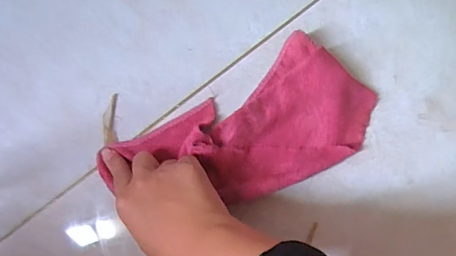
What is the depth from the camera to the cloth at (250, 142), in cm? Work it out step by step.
Edge pixels: (127, 161), (316, 44)
Physical size across the view ≈ 19.6 cm
Size in the image = √((316 - 127)² + (161 - 44)²) = 222 px
Focal length ≈ 410 px
Distance = focal length · physical size / size in the image = 410 · 19.6 / 222 = 36.2 cm
